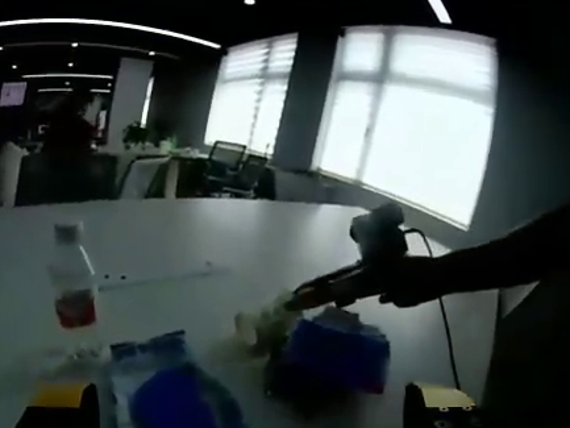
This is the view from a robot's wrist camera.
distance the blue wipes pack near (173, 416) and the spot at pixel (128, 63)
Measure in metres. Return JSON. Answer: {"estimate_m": 5.835}
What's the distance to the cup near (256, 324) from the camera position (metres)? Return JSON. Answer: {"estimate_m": 0.362}
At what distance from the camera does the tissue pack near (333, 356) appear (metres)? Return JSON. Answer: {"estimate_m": 0.301}
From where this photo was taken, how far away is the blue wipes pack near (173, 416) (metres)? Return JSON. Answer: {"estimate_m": 0.209}
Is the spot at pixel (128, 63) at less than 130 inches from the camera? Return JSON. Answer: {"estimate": false}
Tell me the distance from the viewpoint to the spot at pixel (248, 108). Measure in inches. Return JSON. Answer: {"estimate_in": 138.3}
